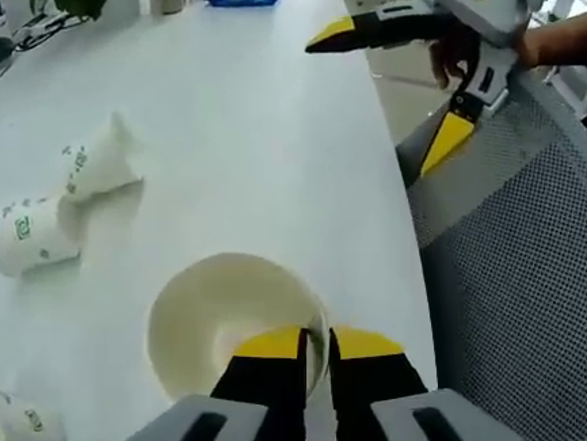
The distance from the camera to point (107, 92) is 34 cm.
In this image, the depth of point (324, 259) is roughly 24 cm.
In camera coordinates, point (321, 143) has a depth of 31 cm.
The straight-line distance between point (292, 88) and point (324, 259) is 24 cm.
